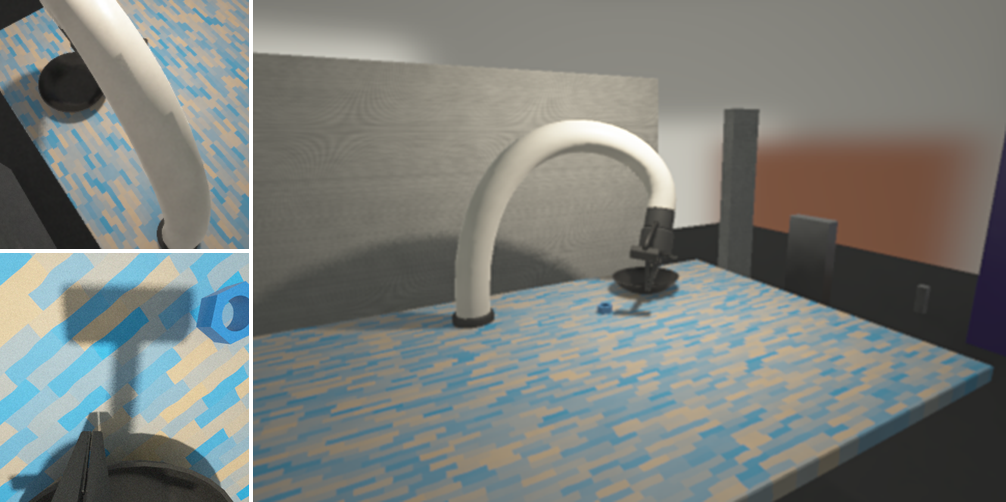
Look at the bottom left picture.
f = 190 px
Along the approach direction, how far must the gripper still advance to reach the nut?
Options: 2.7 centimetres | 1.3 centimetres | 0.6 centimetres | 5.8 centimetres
5.8 centimetres
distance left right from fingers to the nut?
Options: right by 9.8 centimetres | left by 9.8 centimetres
right by 9.8 centimetres
